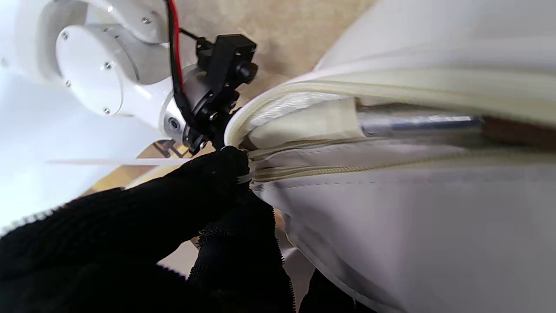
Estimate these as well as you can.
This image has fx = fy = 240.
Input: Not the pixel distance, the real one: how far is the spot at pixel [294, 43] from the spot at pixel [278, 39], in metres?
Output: 0.021 m.
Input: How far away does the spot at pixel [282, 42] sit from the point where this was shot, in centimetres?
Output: 24.3 cm.
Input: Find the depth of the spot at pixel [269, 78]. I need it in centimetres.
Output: 29.8 cm.
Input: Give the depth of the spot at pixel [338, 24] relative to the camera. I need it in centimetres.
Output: 18.8 cm.
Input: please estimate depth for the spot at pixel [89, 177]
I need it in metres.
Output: 0.868 m.
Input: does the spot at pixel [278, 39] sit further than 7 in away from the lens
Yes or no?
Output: Yes.
